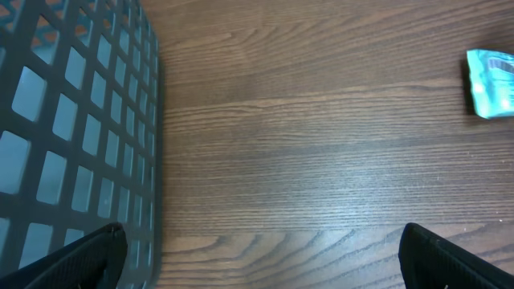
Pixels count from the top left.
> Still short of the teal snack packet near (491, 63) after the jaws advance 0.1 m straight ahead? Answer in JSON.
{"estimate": true}
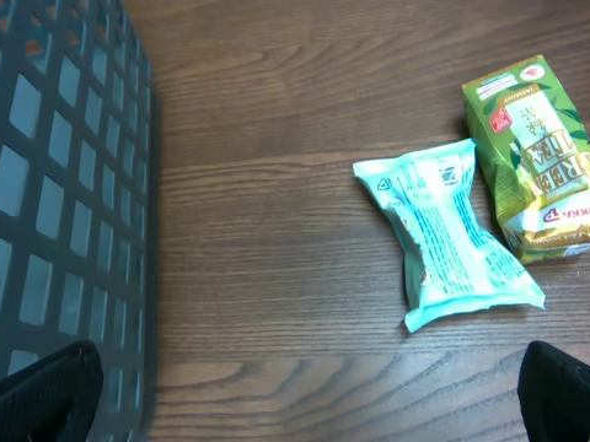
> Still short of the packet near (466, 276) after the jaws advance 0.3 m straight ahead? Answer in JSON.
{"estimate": false}
